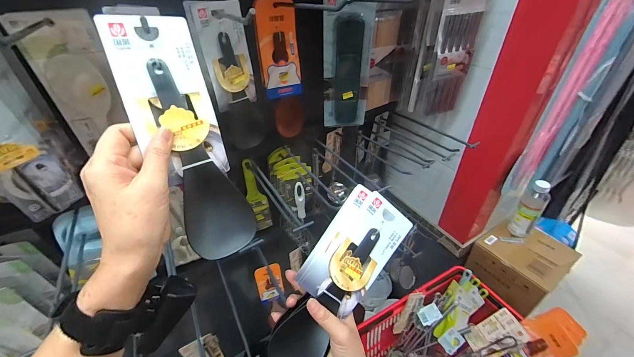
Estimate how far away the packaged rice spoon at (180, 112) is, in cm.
26.5
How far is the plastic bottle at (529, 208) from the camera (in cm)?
85.2
